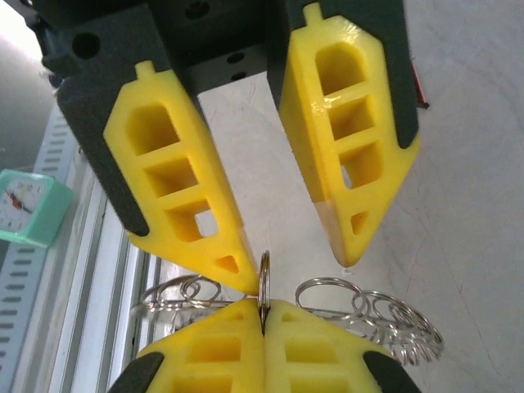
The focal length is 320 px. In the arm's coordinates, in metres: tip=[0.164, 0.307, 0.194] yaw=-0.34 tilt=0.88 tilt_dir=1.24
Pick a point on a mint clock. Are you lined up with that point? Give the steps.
Mint clock: pixel (35, 201)
Spot straight below the gripper: (267, 334)
Gap right in the picture ~ -0.207 m
Gap up in the picture ~ 0.110 m
Picture right, in the arm's axes = (cos(yaw), sin(yaw)) = (cos(-0.34), sin(-0.34)) = (0.943, -0.333)
Picture up, in the arm's axes = (-sin(yaw), cos(yaw)) = (0.333, 0.943)
Move = gap right * picture right + gap up * picture up = -0.207 * (0.943, -0.333) + 0.110 * (0.333, 0.943) = (-0.159, 0.173) m
Target = tip + move = (0.164, 0.307) + (-0.159, 0.173) = (0.005, 0.480) m
Length of the move = sqrt((-0.159)**2 + 0.173**2) = 0.235 m
Lined up (within 0.02 m)? 0.235 >= 0.02, so no
